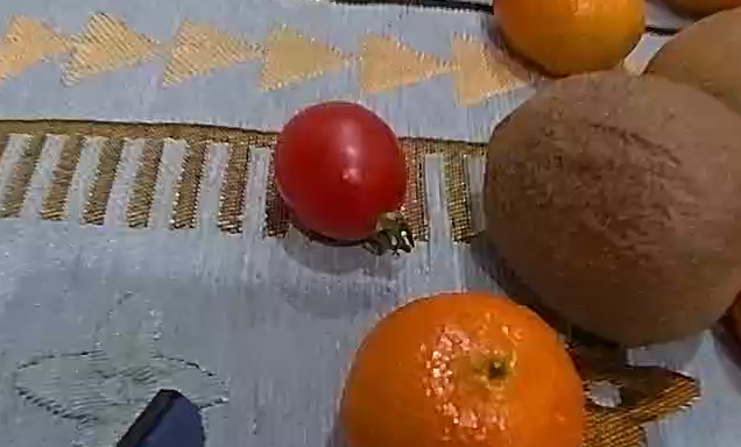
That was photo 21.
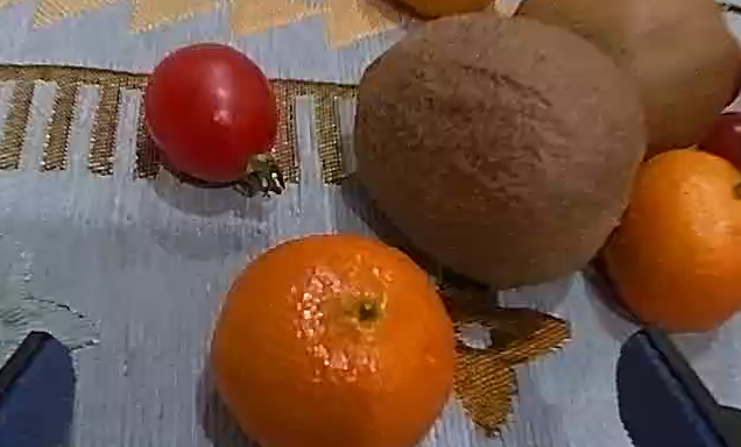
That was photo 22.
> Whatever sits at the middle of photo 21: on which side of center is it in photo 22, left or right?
left
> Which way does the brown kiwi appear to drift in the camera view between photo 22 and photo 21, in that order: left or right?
right
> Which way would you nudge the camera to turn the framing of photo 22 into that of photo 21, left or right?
left
